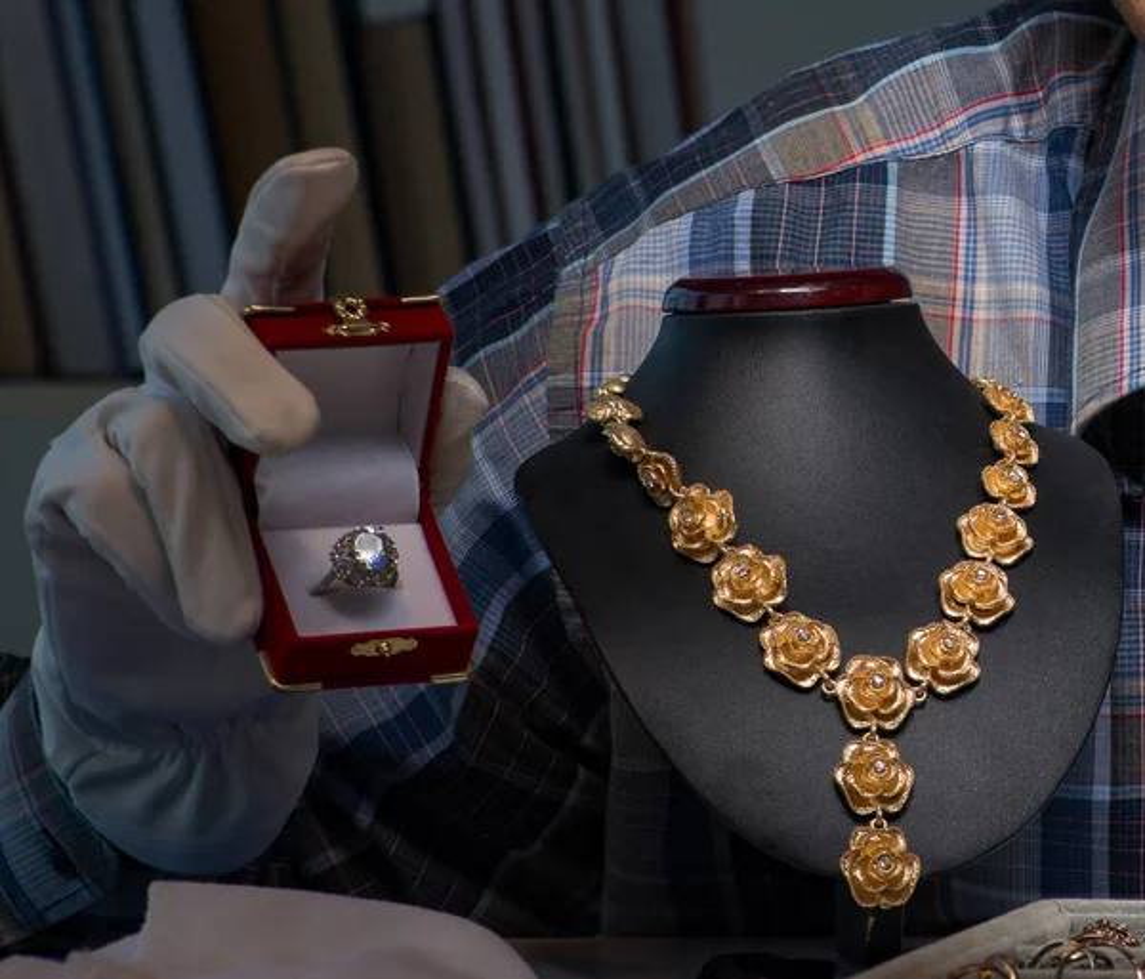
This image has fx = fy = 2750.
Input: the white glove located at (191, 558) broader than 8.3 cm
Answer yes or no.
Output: yes
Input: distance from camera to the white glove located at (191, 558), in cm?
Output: It's roughly 68.7 cm from the lens.
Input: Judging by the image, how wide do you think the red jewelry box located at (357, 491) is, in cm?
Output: Best guess: 4.7 cm.
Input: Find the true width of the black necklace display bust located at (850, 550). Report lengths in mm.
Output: roughly 165 mm
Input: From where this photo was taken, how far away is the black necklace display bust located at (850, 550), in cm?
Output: 74.2 cm.
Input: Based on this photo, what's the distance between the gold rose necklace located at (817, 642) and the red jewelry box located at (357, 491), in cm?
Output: They're about 12.8 cm apart.
